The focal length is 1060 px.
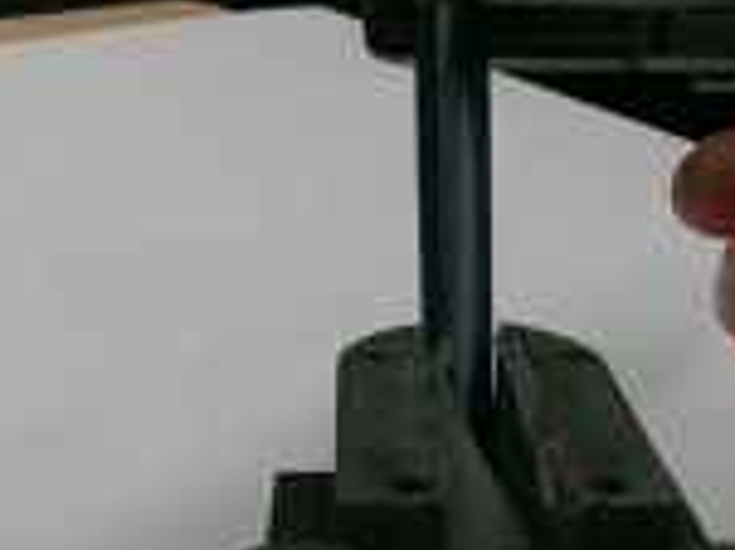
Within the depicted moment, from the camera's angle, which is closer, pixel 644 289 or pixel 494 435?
pixel 494 435

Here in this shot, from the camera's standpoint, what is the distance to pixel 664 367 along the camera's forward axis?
0.31m

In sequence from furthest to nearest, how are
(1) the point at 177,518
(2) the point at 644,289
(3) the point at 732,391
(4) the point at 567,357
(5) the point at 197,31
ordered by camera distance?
1. (5) the point at 197,31
2. (2) the point at 644,289
3. (3) the point at 732,391
4. (1) the point at 177,518
5. (4) the point at 567,357

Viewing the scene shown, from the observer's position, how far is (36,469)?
22.3cm

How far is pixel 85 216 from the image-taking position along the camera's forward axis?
1.092 ft

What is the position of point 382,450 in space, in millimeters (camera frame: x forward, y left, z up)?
(81, -1, -14)

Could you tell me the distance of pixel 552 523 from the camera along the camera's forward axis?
77 millimetres

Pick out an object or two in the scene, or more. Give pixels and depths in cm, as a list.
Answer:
- brush (450, 201): 9.7 cm

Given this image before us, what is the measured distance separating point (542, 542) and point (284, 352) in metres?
0.20

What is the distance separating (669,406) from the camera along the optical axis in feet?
0.94

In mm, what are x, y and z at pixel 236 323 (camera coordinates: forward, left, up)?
(289, 36, -14)

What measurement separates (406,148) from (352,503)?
367mm

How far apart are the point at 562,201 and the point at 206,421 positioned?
205 millimetres

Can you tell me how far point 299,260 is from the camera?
329 mm

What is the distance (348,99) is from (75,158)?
14.5cm

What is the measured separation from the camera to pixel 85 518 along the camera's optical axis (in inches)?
8.34

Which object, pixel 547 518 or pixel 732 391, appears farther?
pixel 732 391

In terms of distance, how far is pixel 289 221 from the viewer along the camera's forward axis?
13.93 inches
